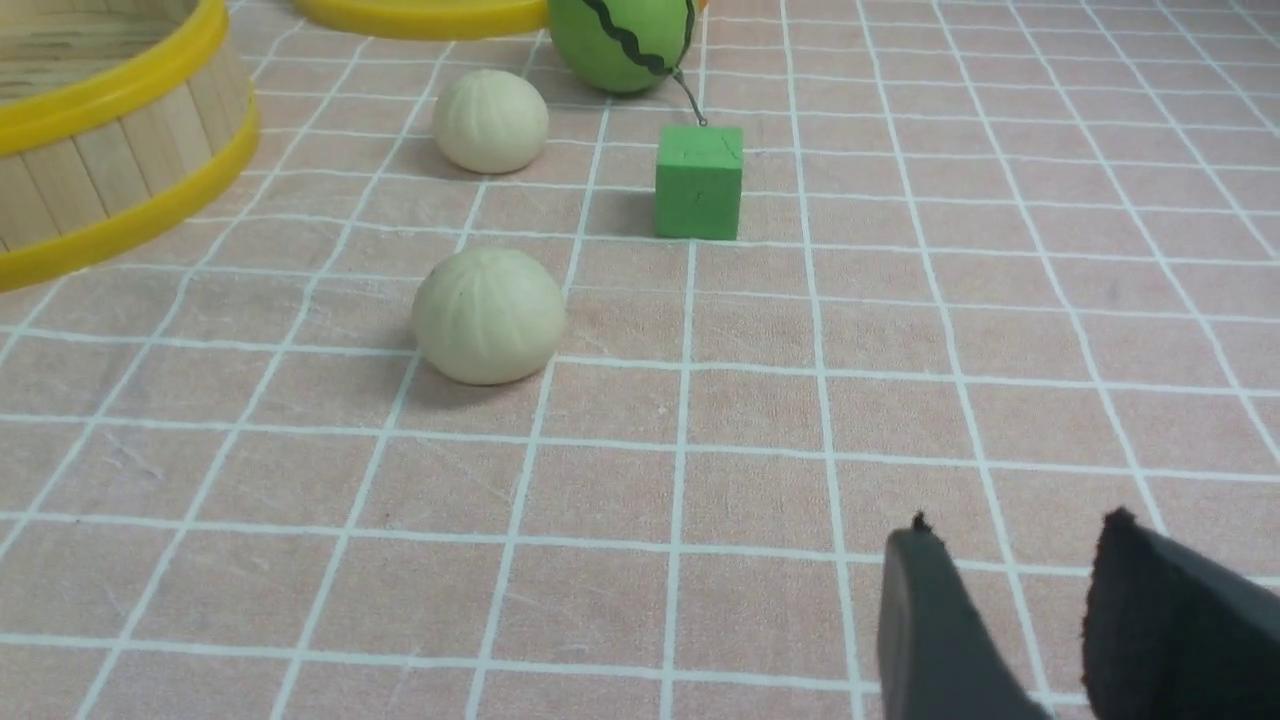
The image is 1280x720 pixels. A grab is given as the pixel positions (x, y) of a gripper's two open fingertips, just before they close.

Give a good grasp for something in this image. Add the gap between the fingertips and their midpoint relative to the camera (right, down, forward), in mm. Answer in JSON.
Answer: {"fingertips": [[391, 364], [590, 316]], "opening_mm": 74, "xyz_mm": [-60, -14, 331]}

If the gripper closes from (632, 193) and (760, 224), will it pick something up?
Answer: Yes

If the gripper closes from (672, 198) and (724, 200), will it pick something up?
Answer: No

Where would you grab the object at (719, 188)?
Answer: [[634, 198], [762, 201]]

